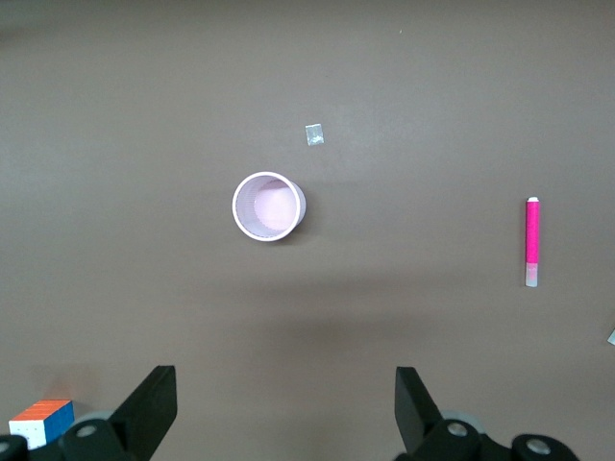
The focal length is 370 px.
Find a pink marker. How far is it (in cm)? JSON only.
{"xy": [532, 206], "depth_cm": 53.1}
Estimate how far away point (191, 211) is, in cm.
58.6
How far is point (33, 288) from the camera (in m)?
0.628
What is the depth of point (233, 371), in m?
0.613
